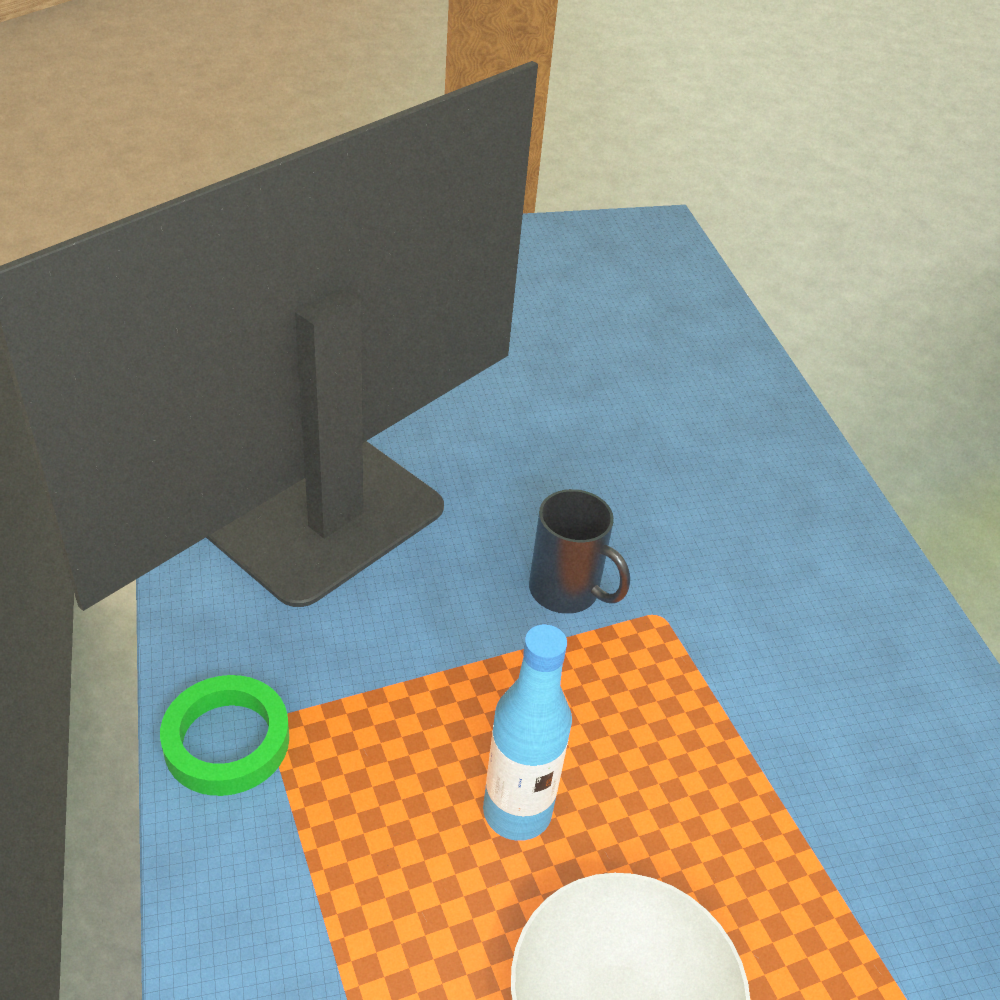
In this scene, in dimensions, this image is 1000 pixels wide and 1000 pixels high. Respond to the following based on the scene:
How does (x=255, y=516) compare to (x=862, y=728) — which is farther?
(x=255, y=516)

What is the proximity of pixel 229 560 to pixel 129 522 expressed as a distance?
184mm

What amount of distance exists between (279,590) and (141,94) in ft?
8.779

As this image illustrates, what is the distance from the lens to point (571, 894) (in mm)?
857

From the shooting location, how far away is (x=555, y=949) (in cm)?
85.3

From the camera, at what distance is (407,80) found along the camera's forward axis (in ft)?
11.474

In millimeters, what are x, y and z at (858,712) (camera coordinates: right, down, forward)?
(342, 203, 1061)

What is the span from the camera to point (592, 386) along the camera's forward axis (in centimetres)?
138.9

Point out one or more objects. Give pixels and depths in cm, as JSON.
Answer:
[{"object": "mug", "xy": [570, 561], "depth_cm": 106.7}]

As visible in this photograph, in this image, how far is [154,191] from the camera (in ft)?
9.523

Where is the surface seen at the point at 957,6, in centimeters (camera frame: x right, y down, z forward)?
(179.3, -193.4, 435.8)

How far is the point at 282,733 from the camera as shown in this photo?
38.01 inches

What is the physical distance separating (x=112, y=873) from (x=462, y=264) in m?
1.024

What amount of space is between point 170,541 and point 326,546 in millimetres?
179

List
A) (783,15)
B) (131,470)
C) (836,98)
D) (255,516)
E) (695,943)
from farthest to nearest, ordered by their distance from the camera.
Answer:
1. (783,15)
2. (836,98)
3. (255,516)
4. (131,470)
5. (695,943)

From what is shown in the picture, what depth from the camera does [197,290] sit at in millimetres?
882

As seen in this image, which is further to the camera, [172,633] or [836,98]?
[836,98]

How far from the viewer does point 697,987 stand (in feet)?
2.766
